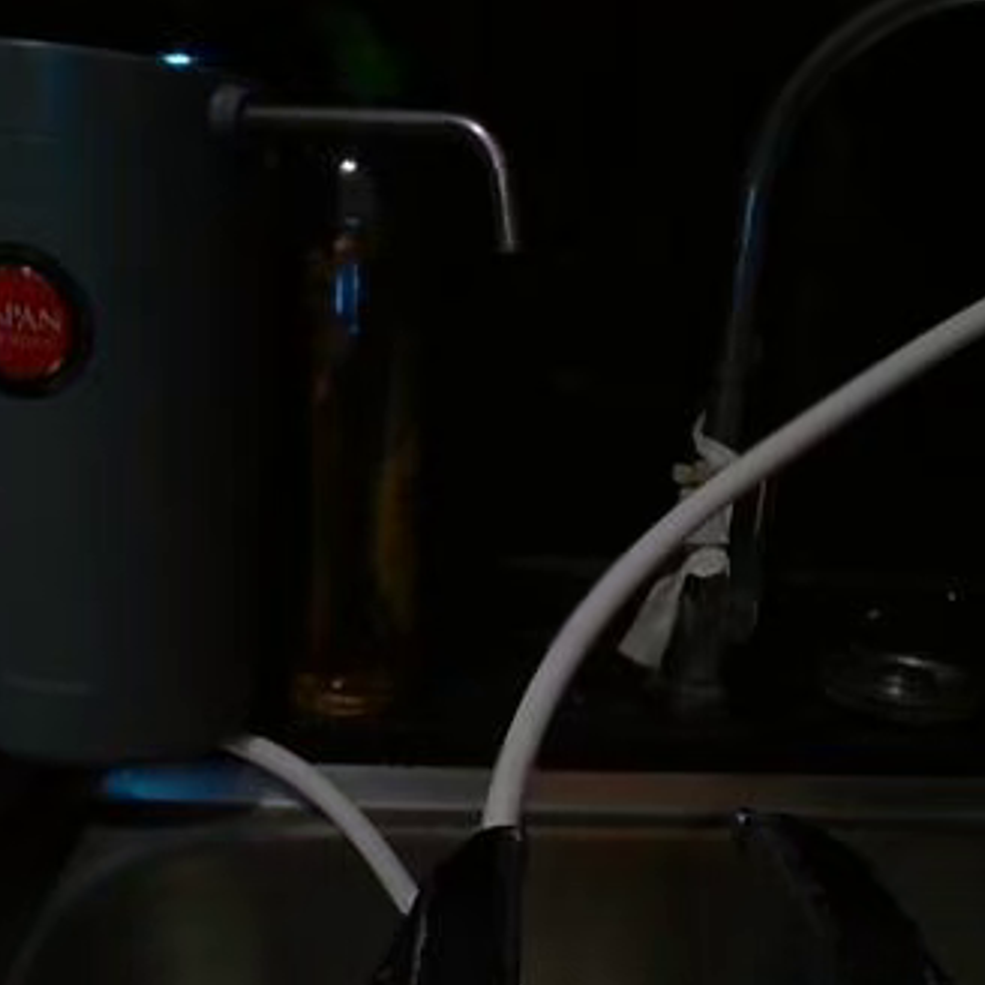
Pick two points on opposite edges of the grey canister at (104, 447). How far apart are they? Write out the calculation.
Real size ≈ 24.2 cm
Opposite edges: (64, 46), (135, 757)
Size in pixels = √((135 - 64)² + (757 - 46)²) = 715 px
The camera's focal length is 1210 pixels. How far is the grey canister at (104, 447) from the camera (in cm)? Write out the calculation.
Distance from the camera = focal length · real size / size in pixels = 1210 · 24.2 / 715 = 41.0 cm
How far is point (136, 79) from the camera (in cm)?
38.1
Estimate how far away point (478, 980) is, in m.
0.081
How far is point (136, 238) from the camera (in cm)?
39.5
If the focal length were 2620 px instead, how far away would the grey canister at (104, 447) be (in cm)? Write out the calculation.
Distance from the camera = focal length · real size / size in pixels = 2620 · 24.2 / 715 = 88.7 cm
